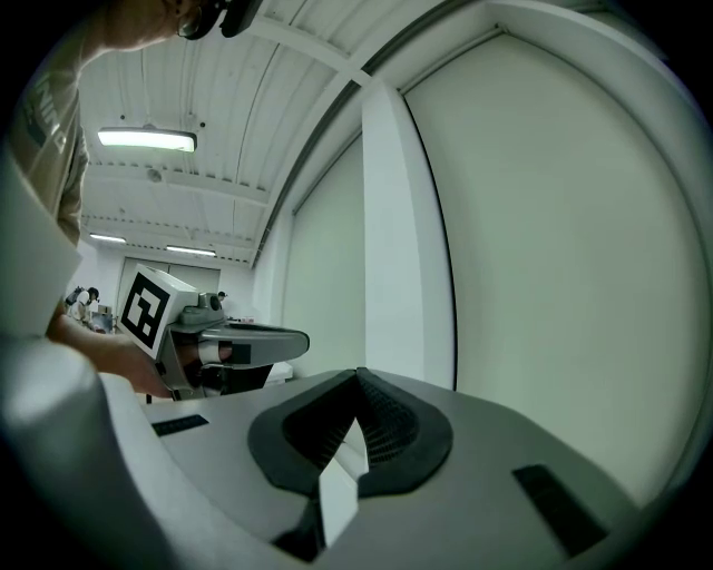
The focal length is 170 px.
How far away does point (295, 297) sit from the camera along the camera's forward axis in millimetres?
1472

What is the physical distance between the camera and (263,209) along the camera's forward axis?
7.489 ft

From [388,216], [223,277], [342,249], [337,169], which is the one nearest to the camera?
[388,216]

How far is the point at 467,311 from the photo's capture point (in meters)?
0.415

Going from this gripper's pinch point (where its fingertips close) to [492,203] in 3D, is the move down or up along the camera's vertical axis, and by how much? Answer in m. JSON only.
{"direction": "up", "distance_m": 0.279}

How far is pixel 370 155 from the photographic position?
588 mm

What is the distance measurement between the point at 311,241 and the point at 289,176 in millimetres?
897

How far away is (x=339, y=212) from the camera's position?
1.043m

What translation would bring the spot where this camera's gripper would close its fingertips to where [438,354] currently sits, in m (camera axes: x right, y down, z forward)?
(0.200, 0.121, 0.266)

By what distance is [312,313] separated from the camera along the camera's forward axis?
3.774 feet

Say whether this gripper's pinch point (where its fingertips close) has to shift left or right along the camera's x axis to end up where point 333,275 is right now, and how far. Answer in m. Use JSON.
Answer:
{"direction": "left", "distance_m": 0.146}

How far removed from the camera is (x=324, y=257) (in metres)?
1.114

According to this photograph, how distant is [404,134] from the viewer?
500 millimetres

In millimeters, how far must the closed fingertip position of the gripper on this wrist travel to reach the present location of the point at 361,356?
655

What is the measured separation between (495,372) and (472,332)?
12.1cm

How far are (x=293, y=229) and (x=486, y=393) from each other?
7.093ft

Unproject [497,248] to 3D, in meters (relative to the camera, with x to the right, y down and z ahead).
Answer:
(0.361, -0.092, 0.363)

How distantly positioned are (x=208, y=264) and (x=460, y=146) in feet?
19.058

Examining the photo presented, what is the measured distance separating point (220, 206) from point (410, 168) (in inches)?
116.84

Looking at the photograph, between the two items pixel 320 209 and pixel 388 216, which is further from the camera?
pixel 320 209

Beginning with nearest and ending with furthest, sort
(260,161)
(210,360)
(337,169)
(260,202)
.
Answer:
(210,360), (337,169), (260,161), (260,202)

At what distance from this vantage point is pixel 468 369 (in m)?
0.384

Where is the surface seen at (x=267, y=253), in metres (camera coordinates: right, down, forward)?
(-1.343, -0.448, 2.273)

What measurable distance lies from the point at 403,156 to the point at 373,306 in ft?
1.581

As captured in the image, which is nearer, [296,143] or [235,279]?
[296,143]

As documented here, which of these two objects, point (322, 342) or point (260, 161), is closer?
point (322, 342)

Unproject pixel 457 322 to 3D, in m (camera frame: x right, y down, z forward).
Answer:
(0.279, 0.110, 0.434)
